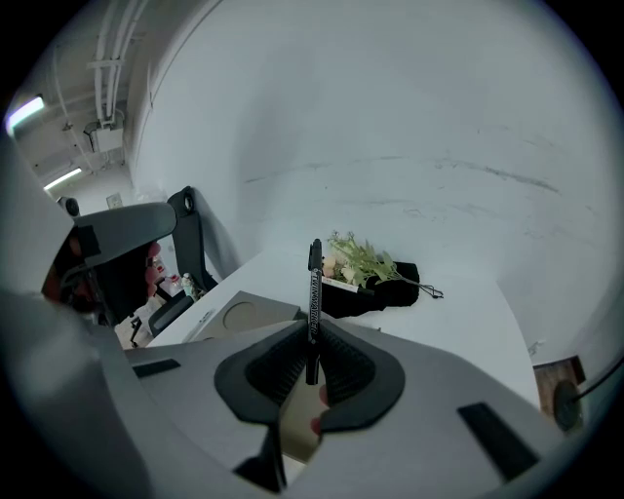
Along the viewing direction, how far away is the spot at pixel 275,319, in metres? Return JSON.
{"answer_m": 0.280}

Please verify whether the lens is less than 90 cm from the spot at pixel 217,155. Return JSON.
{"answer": true}

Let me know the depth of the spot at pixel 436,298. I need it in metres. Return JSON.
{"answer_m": 0.302}

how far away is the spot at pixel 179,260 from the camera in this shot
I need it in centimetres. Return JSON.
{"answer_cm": 87.4}

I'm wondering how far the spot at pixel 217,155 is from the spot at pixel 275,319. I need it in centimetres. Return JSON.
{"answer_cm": 71.5}

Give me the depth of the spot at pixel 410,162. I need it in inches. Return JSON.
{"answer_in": 11.1}

